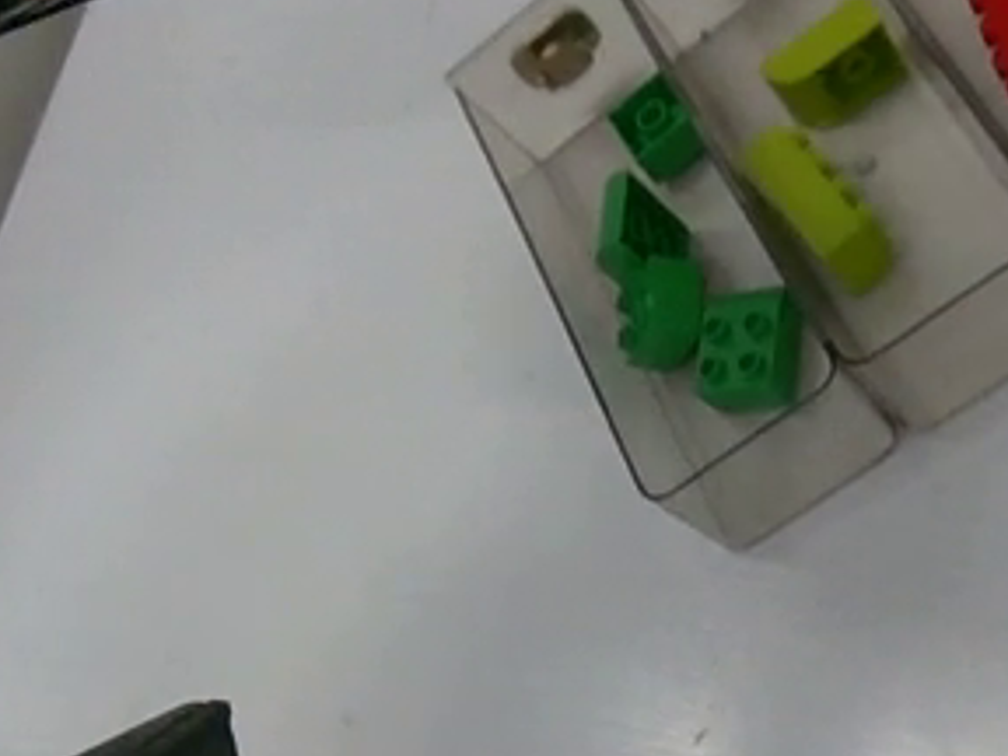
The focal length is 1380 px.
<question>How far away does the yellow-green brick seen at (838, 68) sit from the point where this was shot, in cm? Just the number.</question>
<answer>50.5</answer>
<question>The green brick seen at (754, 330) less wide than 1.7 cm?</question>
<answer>Nope.</answer>
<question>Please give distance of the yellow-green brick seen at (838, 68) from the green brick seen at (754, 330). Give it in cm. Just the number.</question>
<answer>10.4</answer>
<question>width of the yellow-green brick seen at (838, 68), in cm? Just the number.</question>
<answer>4.4</answer>
